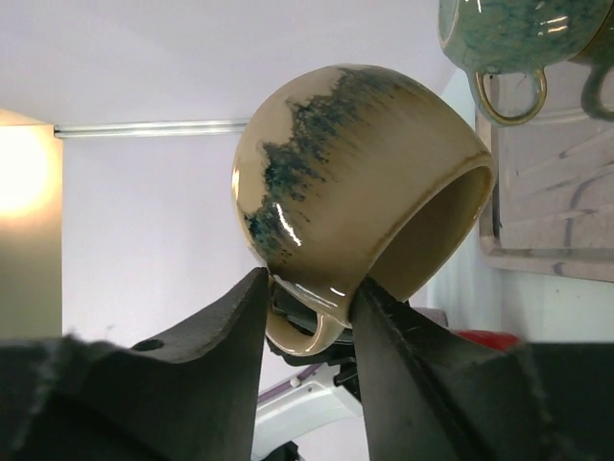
Input: Find the depth of point (545, 152). [centimeters] Digits only.
Output: 30.1
Input: distance camera point (239, 256)
[centimeters] Digits only.
Output: 93.0
Input: Looking at this photo, what's the depth of point (352, 89) (centimeters)? Digits only.
Output: 12.4
Input: Am I right that point (68, 221) is closer to the camera than point (291, 198), or not? Yes or no?
Output: No.
Input: What's the z-distance of point (293, 351) from the camera (centimeters)? Digits only.
Output: 18.7
Input: what depth is point (120, 52) at
[centimeters] Digits only.
Output: 57.0
